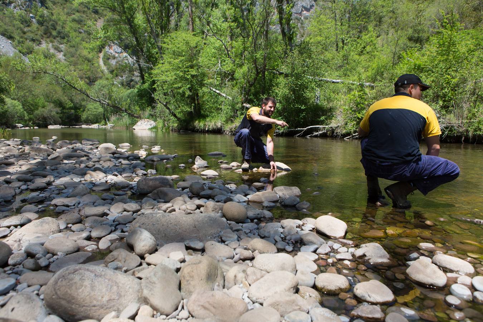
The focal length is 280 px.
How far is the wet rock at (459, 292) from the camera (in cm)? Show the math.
Edge pixels: (449, 287), (472, 296)
True span ≈ 16.6 cm
Apparent span = sqrt((472 - 449)^2 + (296 - 287)^2) = 25 px
Depth = focal length * true span / apparent span = 280 * 16.6 / 25 = 185.9 cm
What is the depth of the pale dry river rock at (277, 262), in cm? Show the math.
Edge pixels: (252, 261), (295, 263)
True span ≈ 34.4 cm
Apparent span = sqrt((295 - 252)^2 + (263 - 261)^2) = 43 px
Depth = focal length * true span / apparent span = 280 * 34.4 / 43 = 224.0 cm
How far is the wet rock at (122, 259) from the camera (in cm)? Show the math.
Edge pixels: (107, 255), (140, 263)
True span ≈ 28.1 cm
Apparent span = sqrt((140 - 107)^2 + (263 - 255)^2) = 34 px
Depth = focal length * true span / apparent span = 280 * 28.1 / 34 = 231.4 cm
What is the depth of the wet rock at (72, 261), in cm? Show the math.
Edge pixels: (48, 268), (91, 253)
True span ≈ 38.6 cm
Apparent span = sqrt((91 - 48)^2 + (268 - 253)^2) = 46 px
Depth = focal length * true span / apparent span = 280 * 38.6 / 46 = 235.0 cm
